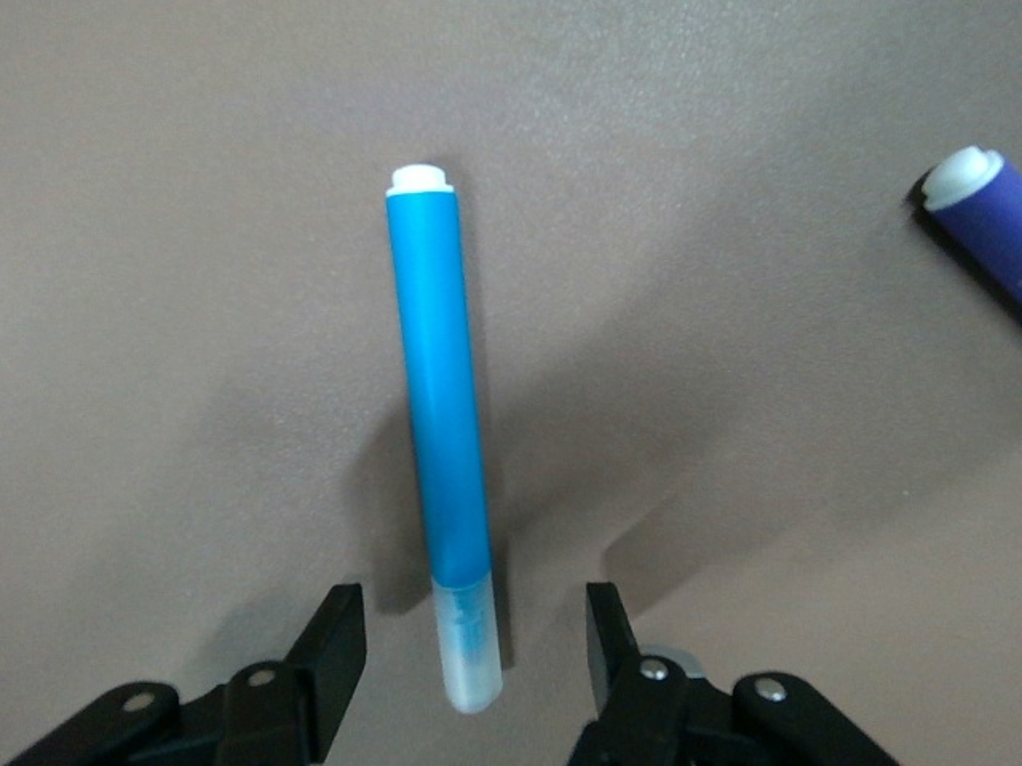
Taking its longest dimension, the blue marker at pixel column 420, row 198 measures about 13.5 cm.
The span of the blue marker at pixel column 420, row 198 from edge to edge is 1.5 cm.
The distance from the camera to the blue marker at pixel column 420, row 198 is 12.7 cm.
